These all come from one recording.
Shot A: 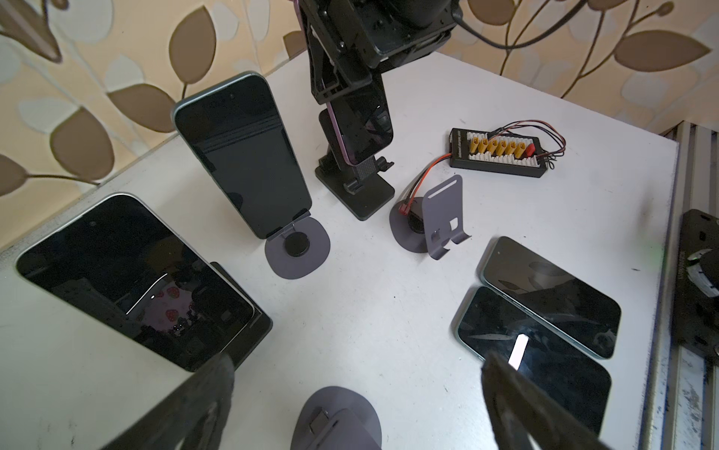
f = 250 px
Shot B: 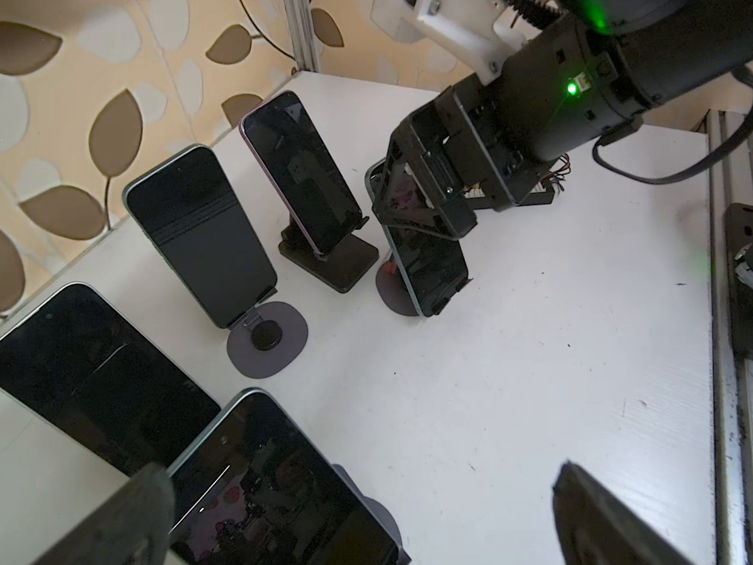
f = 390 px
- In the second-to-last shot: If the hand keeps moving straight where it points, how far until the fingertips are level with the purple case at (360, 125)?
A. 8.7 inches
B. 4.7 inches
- A.
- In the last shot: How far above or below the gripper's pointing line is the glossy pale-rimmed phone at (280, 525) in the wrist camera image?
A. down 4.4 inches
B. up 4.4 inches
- A.
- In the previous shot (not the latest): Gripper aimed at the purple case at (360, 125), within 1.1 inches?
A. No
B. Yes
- A.
